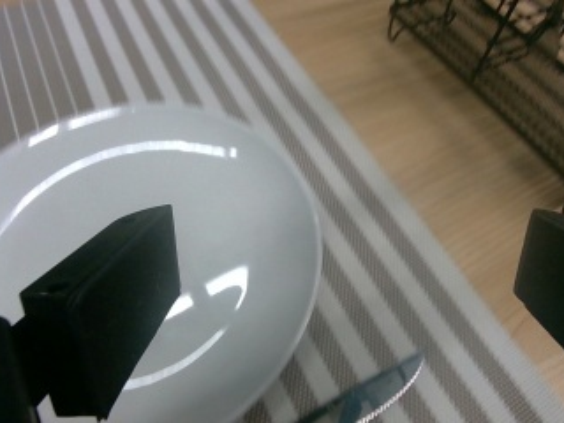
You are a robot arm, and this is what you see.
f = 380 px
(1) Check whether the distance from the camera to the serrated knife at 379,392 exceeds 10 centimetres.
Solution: Yes
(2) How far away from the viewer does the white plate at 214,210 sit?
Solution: 23.2 centimetres
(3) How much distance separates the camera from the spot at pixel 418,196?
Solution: 23.9 centimetres
